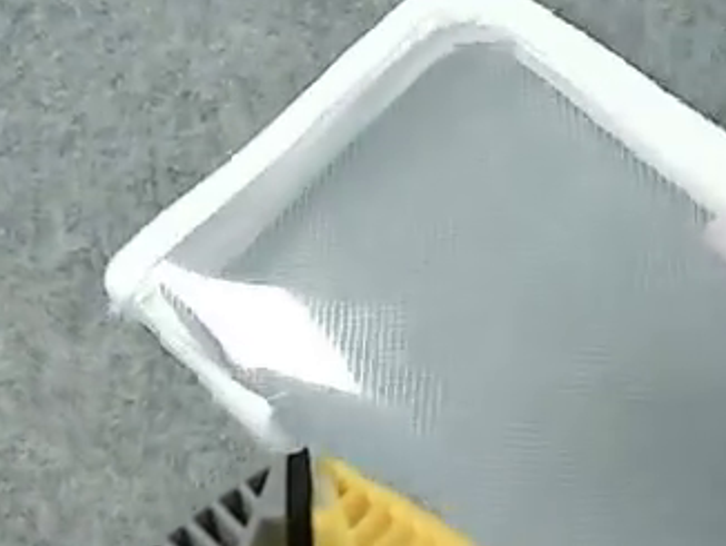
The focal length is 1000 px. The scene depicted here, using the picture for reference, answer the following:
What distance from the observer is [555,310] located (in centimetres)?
19.8

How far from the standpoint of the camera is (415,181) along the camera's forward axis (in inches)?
8.32

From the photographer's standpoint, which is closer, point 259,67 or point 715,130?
point 715,130

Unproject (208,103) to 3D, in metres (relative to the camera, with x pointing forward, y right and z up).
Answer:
(0.291, -0.044, 0.048)

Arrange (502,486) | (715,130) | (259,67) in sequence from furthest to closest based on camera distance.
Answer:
1. (259,67)
2. (715,130)
3. (502,486)

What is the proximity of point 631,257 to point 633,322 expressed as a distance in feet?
0.045

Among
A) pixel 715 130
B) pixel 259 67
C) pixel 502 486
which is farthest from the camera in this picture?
pixel 259 67

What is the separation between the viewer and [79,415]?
0.259m

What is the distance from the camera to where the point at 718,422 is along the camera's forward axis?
185mm

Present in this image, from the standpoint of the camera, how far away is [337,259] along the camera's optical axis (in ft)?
0.678

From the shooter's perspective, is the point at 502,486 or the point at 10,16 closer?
the point at 502,486

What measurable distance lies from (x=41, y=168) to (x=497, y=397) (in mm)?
164

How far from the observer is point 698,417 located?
0.609ft

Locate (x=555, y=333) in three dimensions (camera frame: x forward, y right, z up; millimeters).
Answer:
(196, 38, -12)

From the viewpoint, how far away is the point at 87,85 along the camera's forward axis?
0.985 feet

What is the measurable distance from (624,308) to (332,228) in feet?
0.201

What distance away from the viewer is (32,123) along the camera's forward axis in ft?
0.978

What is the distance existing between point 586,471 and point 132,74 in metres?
0.184

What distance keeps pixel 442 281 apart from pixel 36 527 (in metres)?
0.125

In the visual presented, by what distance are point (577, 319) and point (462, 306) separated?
0.075ft

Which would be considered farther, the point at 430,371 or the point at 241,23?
the point at 241,23

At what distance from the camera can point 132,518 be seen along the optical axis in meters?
0.246

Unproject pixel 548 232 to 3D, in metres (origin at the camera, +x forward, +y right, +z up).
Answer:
(0.204, 0.038, 0.008)
